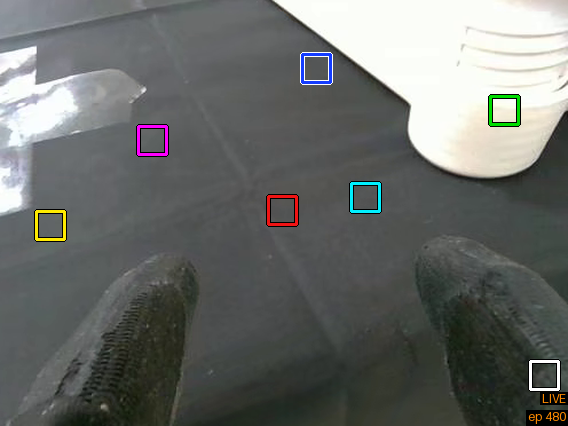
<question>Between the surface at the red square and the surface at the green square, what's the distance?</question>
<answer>9.6 cm</answer>
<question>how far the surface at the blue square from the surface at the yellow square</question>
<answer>17.2 cm</answer>
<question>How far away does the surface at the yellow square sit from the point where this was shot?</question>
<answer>19.9 cm</answer>
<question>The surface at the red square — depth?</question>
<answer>20.2 cm</answer>
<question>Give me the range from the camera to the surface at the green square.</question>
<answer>18.1 cm</answer>
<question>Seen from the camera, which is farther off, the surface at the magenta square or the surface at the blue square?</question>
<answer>the surface at the blue square</answer>
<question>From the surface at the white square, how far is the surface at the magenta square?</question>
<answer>21.1 cm</answer>
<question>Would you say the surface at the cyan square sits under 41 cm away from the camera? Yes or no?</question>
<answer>yes</answer>
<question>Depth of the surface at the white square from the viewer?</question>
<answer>6.0 cm</answer>
